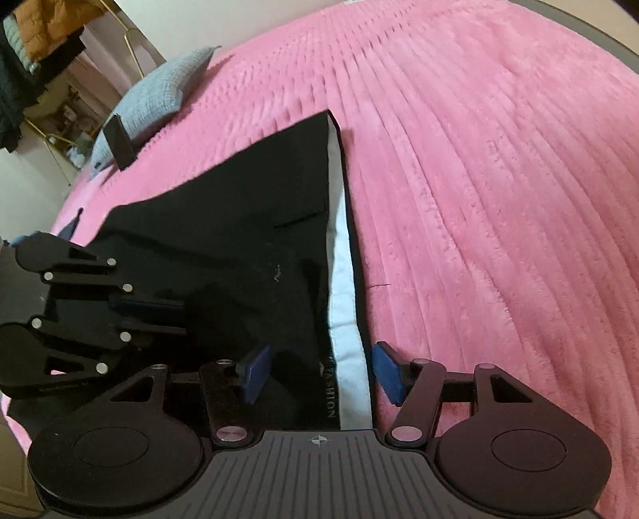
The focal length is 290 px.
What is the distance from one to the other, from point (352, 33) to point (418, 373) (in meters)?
0.610

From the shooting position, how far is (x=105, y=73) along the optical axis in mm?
1412

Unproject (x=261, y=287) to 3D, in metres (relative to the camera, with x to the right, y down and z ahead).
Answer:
(-0.036, 0.007, 0.211)

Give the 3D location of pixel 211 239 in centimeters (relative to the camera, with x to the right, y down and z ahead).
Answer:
(-9.0, -3.4, 25.6)

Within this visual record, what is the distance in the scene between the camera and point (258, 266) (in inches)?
8.69

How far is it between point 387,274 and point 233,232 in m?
0.138

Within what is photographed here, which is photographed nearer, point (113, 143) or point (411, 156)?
point (411, 156)

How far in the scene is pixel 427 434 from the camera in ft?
0.188

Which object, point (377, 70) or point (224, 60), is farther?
point (224, 60)

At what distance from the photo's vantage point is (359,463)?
1.95 inches

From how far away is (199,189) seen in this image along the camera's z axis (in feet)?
1.002

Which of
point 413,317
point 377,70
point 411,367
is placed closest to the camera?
point 411,367

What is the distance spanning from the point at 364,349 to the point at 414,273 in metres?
0.053

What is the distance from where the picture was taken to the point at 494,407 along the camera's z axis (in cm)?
6.1

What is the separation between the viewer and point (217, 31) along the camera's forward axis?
34.42 inches

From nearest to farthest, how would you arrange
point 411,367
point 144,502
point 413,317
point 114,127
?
point 144,502 → point 411,367 → point 413,317 → point 114,127

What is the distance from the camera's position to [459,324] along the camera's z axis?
0.143m

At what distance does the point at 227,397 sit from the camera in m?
0.074

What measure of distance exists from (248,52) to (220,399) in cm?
95.8

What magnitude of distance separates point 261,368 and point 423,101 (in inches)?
10.74

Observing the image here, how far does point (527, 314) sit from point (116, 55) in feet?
8.188

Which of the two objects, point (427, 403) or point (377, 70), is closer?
point (427, 403)

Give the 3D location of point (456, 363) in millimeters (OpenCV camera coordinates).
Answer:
(73, 44, 136)
